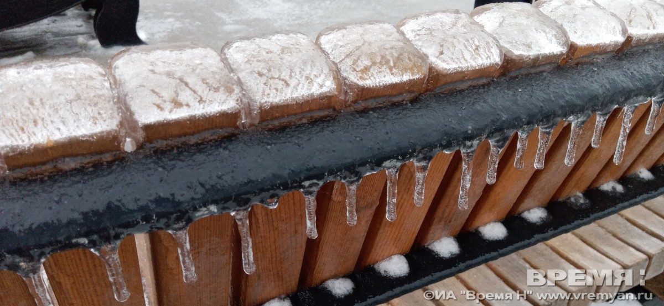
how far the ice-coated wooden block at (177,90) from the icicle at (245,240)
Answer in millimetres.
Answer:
Approx. 104 mm
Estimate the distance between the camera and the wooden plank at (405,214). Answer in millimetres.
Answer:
Approx. 472 mm
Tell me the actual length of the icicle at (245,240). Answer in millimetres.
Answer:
Approx. 38 mm
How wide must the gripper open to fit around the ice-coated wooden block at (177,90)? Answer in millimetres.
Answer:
Approx. 69 mm
